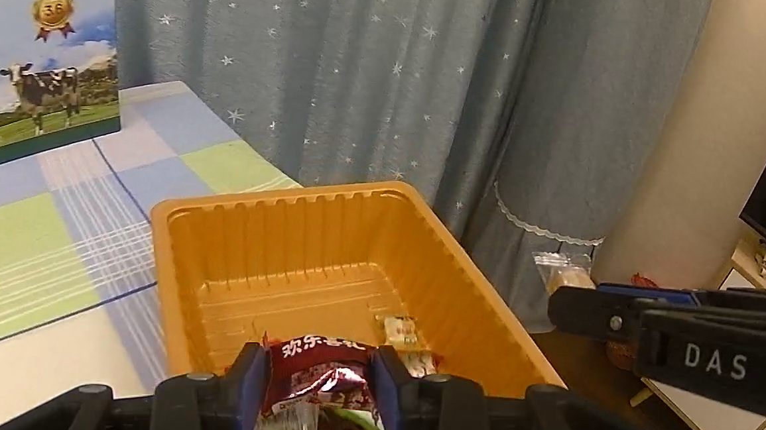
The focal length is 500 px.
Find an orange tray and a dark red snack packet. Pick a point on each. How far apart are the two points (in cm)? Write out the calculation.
Orange tray: at (306, 260), depth ≈ 40.5 cm
Dark red snack packet: at (314, 368), depth ≈ 14.7 cm
Offset across the image ≈ 2.2 cm
Depth offset = 40.5 − 14.7 = 25.8 cm
Straight-line distance = √(offset across the image² + depth offset²) = √(2.2² + 25.8²) = 25.9 cm
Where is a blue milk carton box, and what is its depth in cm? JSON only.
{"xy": [4, 69], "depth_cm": 42.5}
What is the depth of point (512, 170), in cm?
125.0
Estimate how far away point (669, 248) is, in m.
1.25
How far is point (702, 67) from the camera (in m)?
0.99
